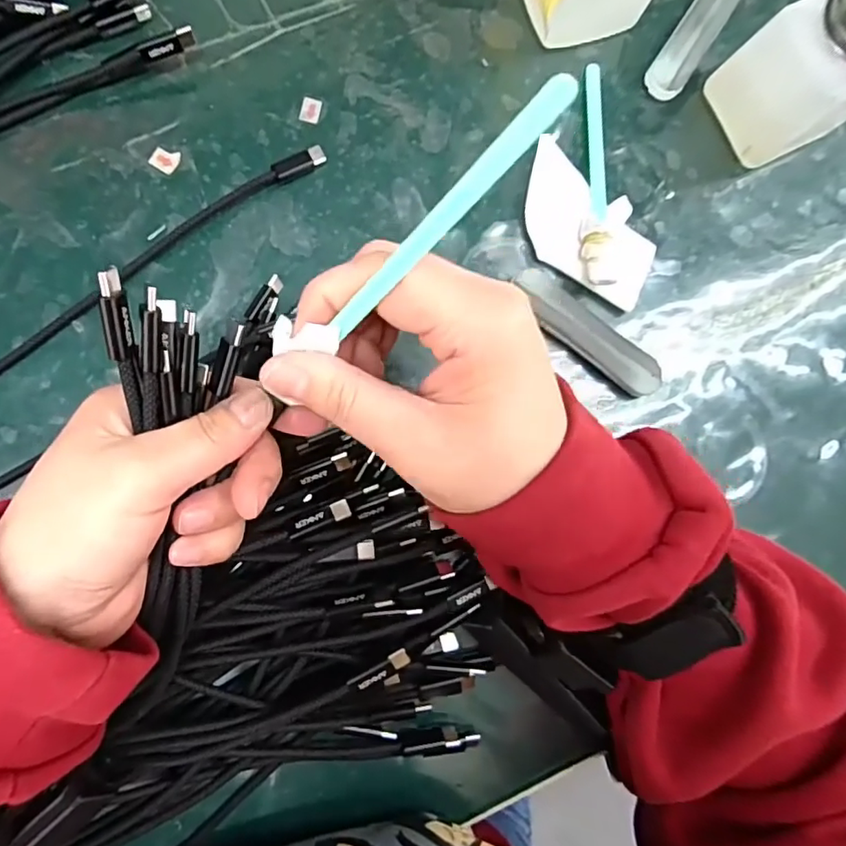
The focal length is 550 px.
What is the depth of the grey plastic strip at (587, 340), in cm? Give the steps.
Endpoints: (515, 277), (656, 391)
Real size ≈ 8.8 cm
Size in the image = sqrt((656 - 515)^2 + (391 - 277)^2) = 181 px
Distance from the camera = focal length * real size / size in the image = 550 * 8.8 / 181 = 26.7 cm
